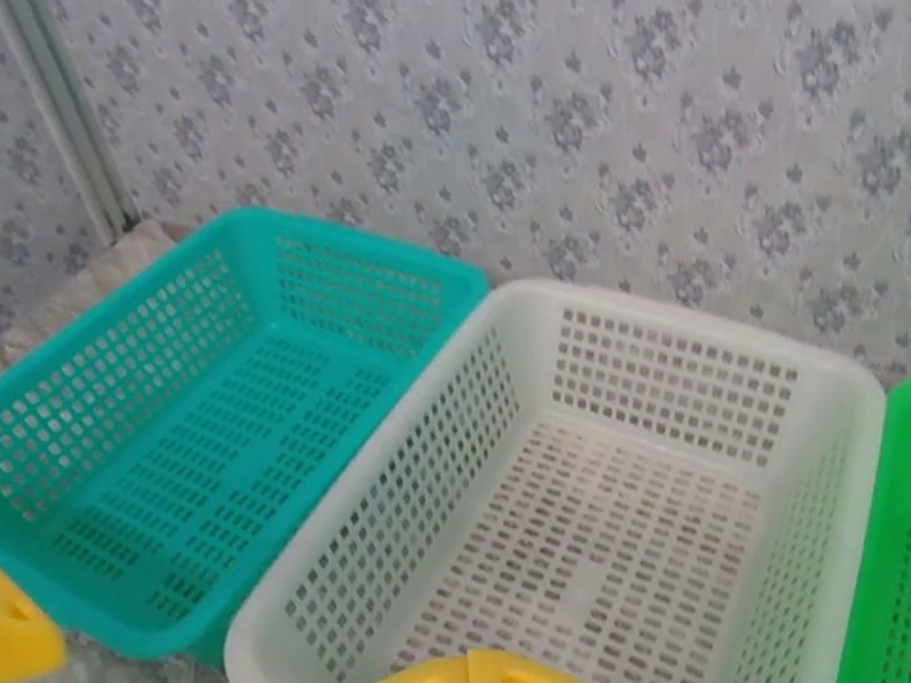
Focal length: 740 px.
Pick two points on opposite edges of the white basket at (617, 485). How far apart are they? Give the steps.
Real size: about 27.3 cm
Opposite edges: (332, 486), (855, 578)
Size in pixels = sqrt((855 - 332)^2 + (578 - 486)^2) = 531 px
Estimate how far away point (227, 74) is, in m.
0.69
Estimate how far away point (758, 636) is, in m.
0.41
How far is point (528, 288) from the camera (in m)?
0.53
